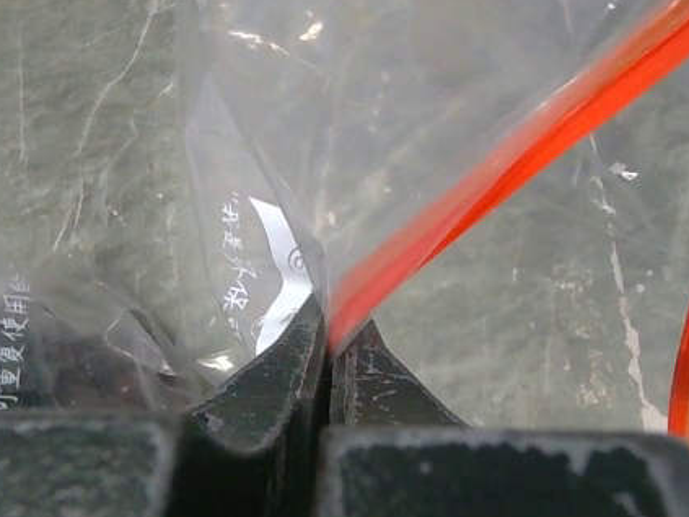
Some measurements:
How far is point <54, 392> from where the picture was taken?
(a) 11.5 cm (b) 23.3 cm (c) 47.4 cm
b
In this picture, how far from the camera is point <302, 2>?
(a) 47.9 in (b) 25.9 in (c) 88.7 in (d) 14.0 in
d
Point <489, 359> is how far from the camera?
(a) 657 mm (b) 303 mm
b
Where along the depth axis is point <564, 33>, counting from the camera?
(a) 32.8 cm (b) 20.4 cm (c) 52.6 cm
a
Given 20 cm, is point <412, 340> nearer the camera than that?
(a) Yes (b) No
b
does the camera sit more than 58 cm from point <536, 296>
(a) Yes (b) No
b
